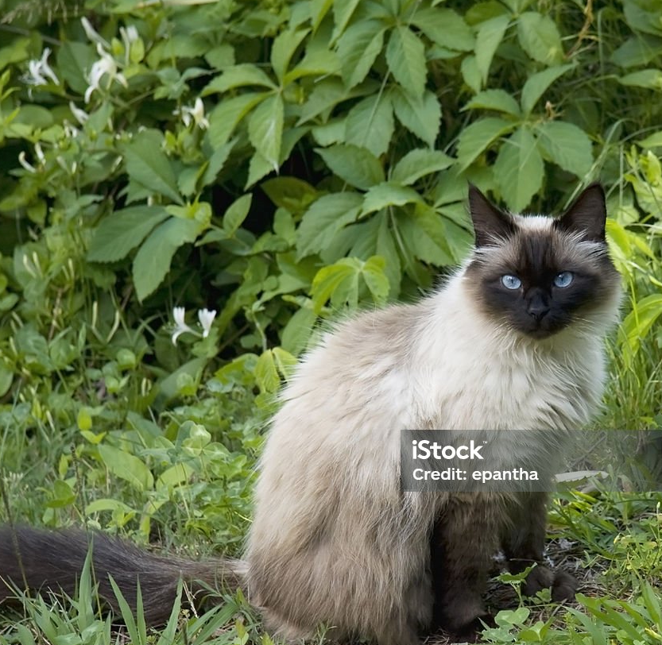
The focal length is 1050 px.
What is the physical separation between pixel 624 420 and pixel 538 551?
2.24 ft

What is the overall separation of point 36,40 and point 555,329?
11.0ft

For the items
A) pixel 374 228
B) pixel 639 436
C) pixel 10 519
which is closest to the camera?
pixel 10 519

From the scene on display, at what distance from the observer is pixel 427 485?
2820 millimetres

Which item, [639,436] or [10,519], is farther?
[639,436]

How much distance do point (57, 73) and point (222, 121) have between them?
117 centimetres

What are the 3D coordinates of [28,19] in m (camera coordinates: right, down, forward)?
(-1.50, -1.50, 5.20)

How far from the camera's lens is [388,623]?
2.85m

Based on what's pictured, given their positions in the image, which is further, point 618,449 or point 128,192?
point 128,192

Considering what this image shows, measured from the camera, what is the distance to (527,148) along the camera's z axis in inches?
163

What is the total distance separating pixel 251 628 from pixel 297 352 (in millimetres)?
1490

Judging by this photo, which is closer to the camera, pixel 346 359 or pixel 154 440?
pixel 346 359

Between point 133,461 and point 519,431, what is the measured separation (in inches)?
60.5

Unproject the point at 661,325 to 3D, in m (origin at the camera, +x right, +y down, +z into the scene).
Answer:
(1.17, 0.01, 3.74)

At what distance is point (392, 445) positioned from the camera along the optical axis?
2.84 m

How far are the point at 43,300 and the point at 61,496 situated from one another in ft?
4.51

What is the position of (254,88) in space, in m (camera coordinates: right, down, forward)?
(-0.35, -1.06, 4.77)

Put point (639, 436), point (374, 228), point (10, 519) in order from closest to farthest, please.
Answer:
point (10, 519) < point (639, 436) < point (374, 228)

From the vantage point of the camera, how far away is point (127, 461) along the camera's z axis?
3746 millimetres

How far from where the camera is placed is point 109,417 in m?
4.45

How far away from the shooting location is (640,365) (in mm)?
3621

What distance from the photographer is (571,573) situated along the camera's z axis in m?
3.18

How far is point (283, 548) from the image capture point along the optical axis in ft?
9.67
